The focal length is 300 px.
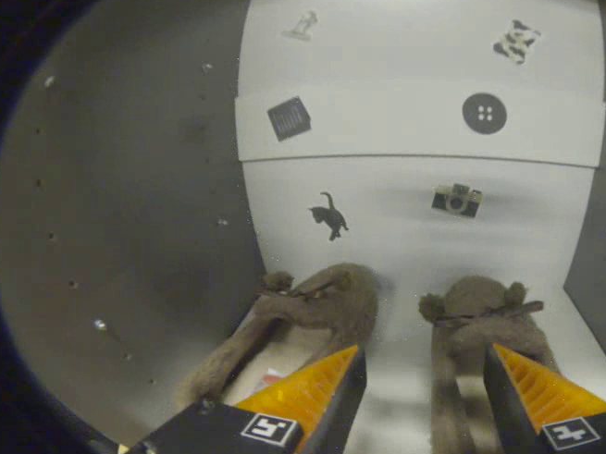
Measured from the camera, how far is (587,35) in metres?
0.116

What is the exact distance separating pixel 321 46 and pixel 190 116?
5.12 inches

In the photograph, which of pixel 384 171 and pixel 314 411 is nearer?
pixel 314 411

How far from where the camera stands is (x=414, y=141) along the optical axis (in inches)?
8.81

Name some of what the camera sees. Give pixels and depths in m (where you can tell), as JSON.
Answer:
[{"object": "white shelf", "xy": [417, 129], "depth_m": 0.219}, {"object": "open shoe cabinet", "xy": [129, 203]}]

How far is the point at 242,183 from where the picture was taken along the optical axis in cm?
29.7

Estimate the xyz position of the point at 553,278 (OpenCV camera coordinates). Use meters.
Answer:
(0.248, 0.063, 0.219)

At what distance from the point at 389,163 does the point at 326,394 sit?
0.207 m

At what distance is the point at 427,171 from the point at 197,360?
10.71 inches

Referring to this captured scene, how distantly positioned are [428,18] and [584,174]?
0.218m

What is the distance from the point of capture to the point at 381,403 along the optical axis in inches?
6.17

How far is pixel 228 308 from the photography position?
27.6 centimetres

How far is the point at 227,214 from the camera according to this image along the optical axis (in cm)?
27.8

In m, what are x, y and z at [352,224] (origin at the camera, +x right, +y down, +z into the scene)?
(0.046, -0.003, 0.275)

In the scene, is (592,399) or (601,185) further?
(601,185)

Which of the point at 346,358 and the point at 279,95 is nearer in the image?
the point at 346,358

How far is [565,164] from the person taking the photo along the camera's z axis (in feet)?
0.580

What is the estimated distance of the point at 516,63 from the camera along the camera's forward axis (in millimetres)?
163
